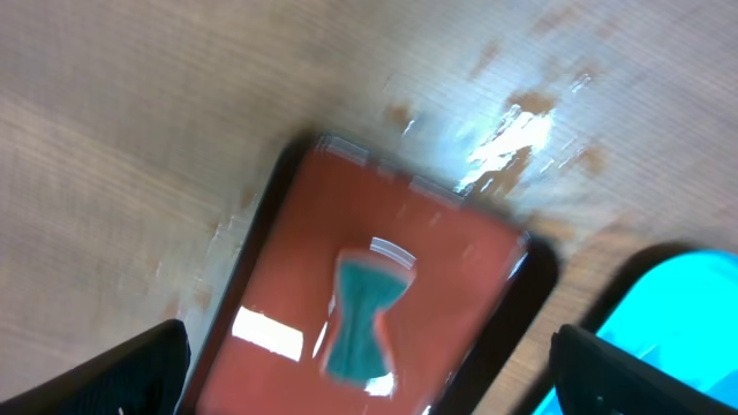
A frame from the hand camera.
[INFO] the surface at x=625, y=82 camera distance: 24.5 centimetres
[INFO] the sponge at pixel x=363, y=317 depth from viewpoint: 25.5 centimetres
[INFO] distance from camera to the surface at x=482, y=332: 28.1 centimetres
